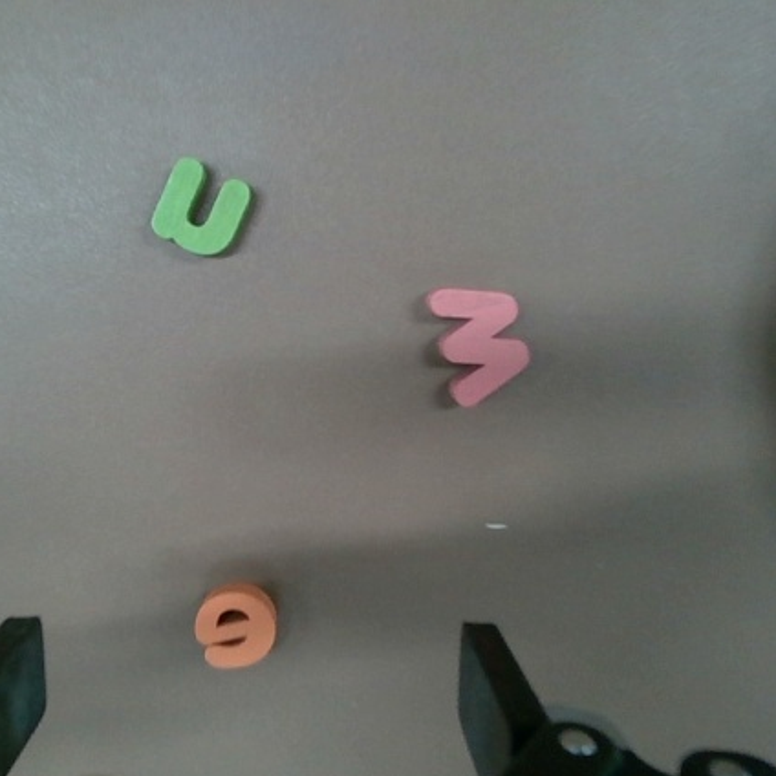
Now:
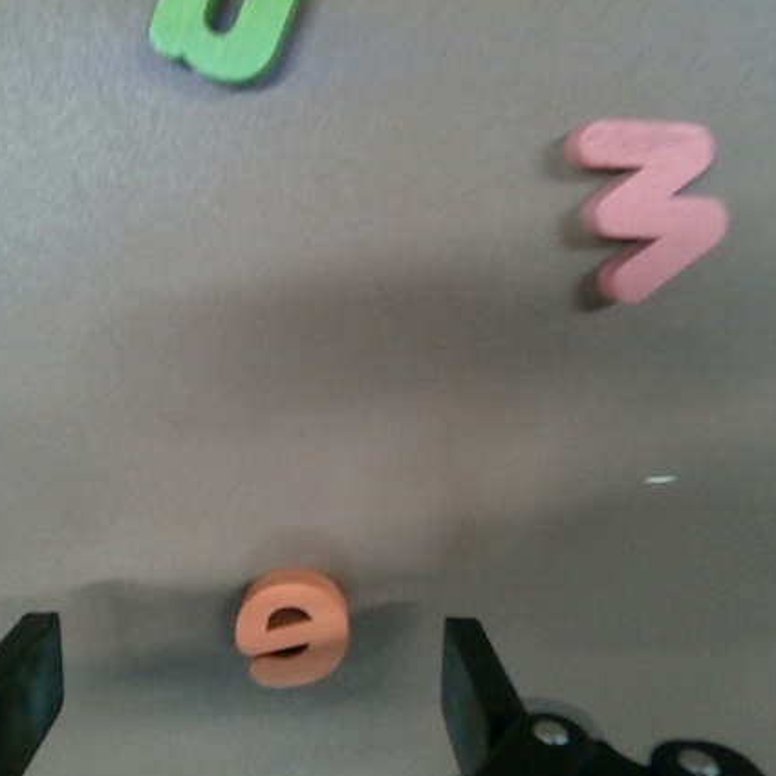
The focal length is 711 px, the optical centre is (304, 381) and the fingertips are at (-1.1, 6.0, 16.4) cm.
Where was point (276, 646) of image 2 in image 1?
[223, 638]
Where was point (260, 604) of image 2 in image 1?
[213, 607]
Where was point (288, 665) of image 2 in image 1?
[231, 651]
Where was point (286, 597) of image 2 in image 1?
[231, 603]
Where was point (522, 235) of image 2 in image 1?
[397, 358]
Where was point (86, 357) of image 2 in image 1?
[98, 429]
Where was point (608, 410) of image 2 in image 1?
[457, 477]
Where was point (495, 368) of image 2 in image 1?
[379, 446]
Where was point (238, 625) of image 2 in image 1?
[197, 622]
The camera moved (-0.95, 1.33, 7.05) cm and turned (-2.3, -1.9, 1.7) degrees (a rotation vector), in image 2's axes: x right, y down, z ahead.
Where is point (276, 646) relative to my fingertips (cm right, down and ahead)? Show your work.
Same point in image 1: (223, 638)
Lens distortion: small
Without the rotation = (223, 638) rotated by (2.3, 1.9, -1.7) degrees = (255, 607)
Shift in y = 607 - 646 = -39 px
Pixels from centre = 607 - 381 = 226 px
Depth = (focal length · move down - pixels from centre · move ahead) / shift = (711 · 1.33 - 226 · 7.05) / (-39) = (945.63 - 1593.3) / (-39) = -647.67 / (-39) = 16.6 cm
Right of the camera = (x - centre x) · depth / focal length = (276 - 304) · 16.6 / 711 = -0.7 cm
Down from the camera = (y - centre y) · depth / focal length = (646 - 381) · 16.6 / 711 = 6.2 cm
From the fingertips = (right, down, depth) - fingertips = (-0.7, 6.2, 16.6) - (-1.1, 6.0, 16.4) = (0.4, 0.2, 0.2) cm
Between the fingers? yes
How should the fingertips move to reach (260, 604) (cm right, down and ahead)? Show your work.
Same point in image 1: (213, 607)
Lens distortion: small
Without the rotation = (213, 607) rotated by (2.3, 1.9, -1.7) degrees = (244, 577)
Shift in y = 577 - 604 = -27 px
Pixels from centre = 577 - 381 = 196 px
Depth = (focal length · move down - pixels from centre · move ahead) / shift = (711 · 1.33 - 196 · 7.05) / (-27) = (945.63 - 1381.8) / (-27) = -436.17 / (-27) = 16.2 cm
Right of the camera = (x - centre x) · depth / focal length = (260 - 304) · 16.2 / 711 = -1.0 cm
Down from the camera = (y - centre y) · depth / focal length = (604 - 381) · 16.2 / 711 = 5.1 cm
From the fingertips = (right, down, depth) - fingertips = (-1.0, 5.1, 16.2) - (-1.1, 6.0, 16.4) = (0.1, -0.9, -0.2) cm
Between the fingers? yes
